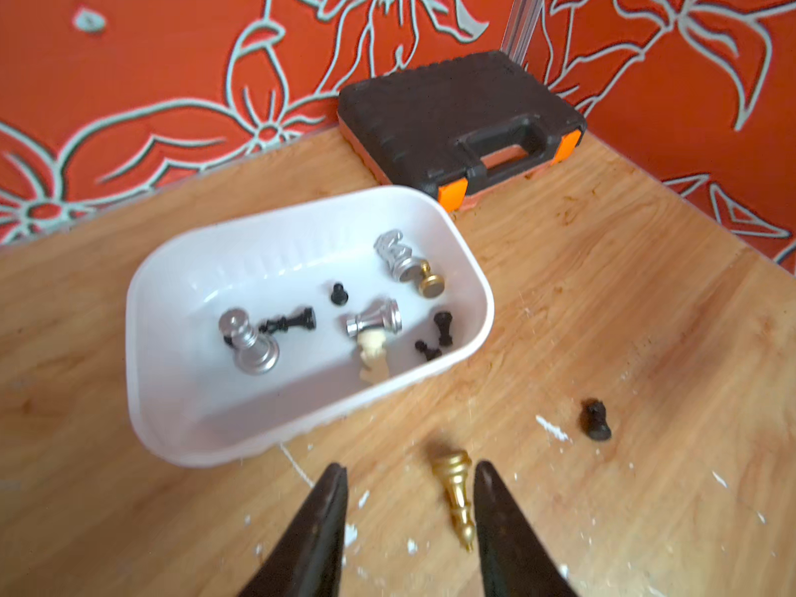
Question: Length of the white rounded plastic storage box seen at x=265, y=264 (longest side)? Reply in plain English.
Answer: Probably 24.7 cm.

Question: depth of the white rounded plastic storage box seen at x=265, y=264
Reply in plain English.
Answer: Around 30.2 cm.

